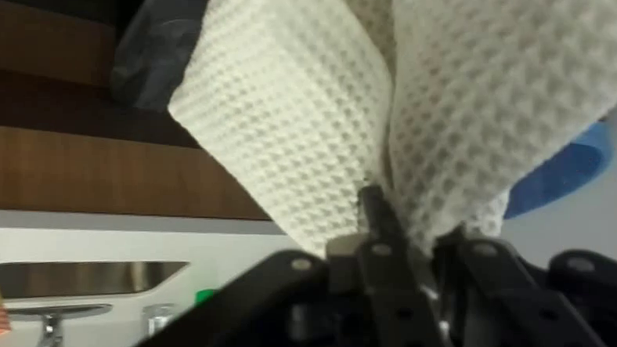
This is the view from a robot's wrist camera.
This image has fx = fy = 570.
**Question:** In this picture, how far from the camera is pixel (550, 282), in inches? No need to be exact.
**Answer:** 5 in

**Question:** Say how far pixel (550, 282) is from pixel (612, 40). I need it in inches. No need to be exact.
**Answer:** 2 in

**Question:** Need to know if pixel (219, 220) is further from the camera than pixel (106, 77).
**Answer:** no

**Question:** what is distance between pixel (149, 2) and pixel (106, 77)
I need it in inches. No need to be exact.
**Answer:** 14 in

